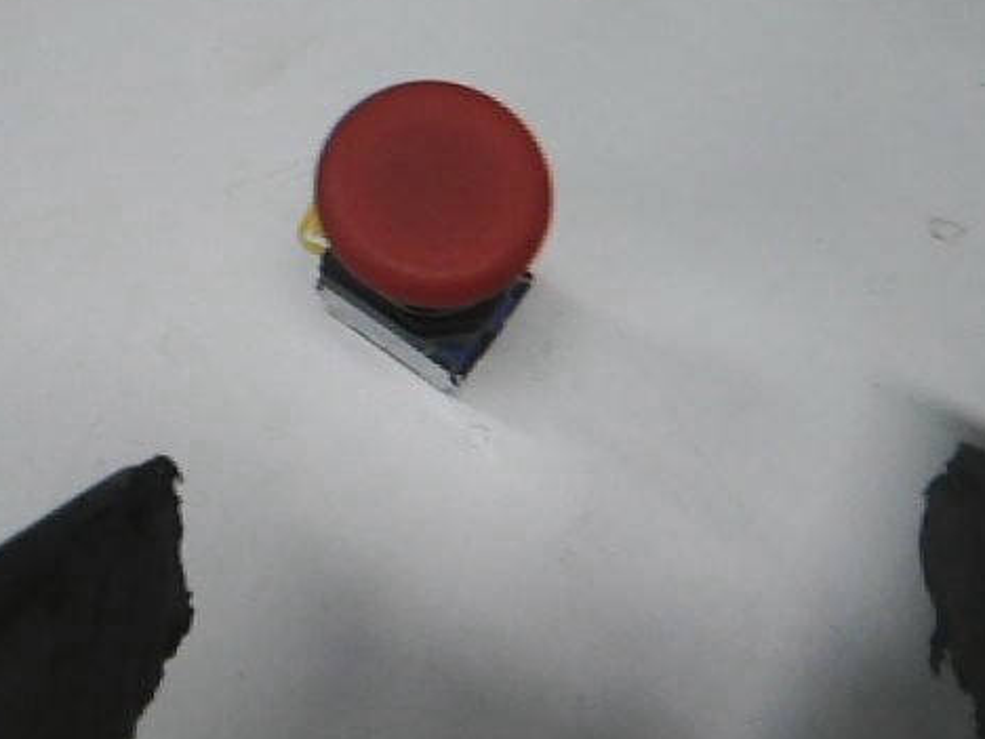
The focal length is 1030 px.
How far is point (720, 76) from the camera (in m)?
0.261
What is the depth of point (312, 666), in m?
0.211
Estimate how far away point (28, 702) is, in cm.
7.4
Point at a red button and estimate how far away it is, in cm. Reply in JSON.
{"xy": [430, 171], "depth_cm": 16.5}
